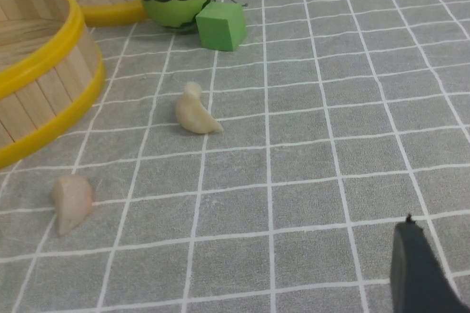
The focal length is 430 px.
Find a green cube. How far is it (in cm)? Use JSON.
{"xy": [221, 21], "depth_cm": 40.8}
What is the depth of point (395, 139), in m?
0.317
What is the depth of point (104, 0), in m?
0.494
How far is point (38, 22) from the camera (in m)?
0.450
